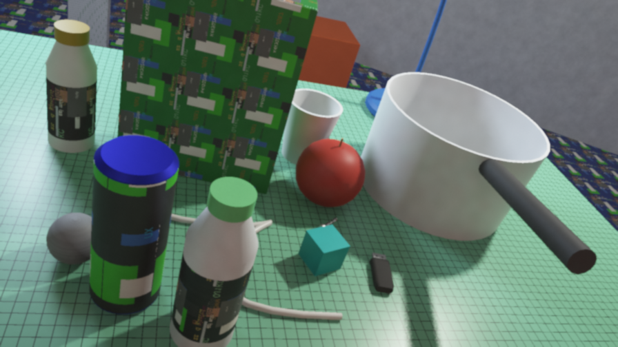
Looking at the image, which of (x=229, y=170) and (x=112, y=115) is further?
(x=112, y=115)

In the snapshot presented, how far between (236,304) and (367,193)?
0.29m

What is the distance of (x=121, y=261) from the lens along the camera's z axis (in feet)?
1.14

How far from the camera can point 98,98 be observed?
2.027 feet

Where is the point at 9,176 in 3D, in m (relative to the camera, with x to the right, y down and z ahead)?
(-0.280, 0.003, 0.469)

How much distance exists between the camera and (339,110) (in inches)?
23.60

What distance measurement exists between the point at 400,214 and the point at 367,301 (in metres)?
0.14

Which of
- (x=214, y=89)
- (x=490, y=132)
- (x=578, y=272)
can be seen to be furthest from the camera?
(x=490, y=132)

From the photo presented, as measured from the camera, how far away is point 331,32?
2.49 meters

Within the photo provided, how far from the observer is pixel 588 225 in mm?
687

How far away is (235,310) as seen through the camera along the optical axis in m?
0.36

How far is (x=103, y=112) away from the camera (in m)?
0.59

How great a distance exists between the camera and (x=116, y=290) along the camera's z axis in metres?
0.36

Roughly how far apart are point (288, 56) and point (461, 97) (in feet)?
1.04

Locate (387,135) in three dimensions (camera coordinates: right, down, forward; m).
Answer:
(0.089, -0.043, 0.565)

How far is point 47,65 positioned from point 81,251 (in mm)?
197

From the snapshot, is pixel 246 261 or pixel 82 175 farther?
pixel 82 175
